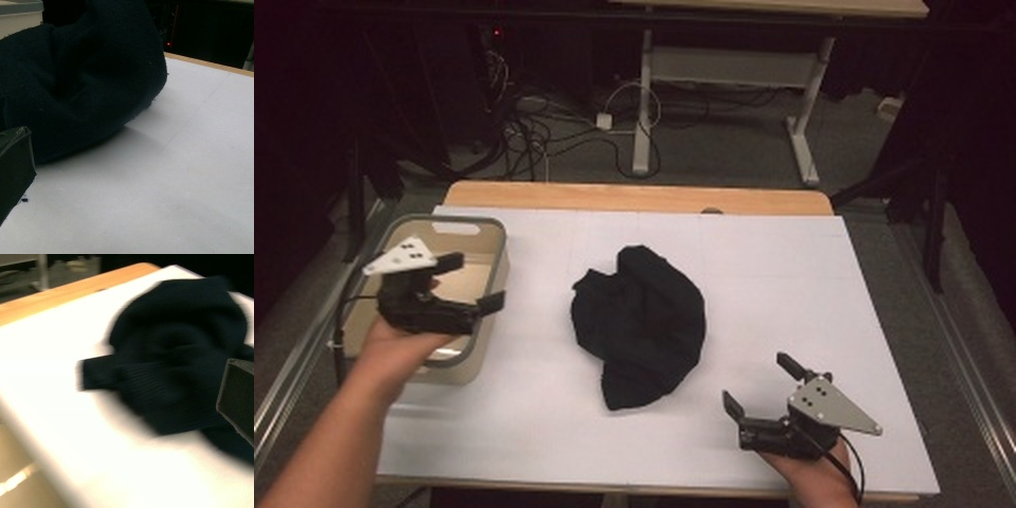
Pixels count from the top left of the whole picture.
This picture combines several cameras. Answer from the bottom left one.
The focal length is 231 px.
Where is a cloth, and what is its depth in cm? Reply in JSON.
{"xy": [180, 365], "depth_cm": 24.9}
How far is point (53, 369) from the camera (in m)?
0.33
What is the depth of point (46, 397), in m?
0.29
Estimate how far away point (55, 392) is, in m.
0.30
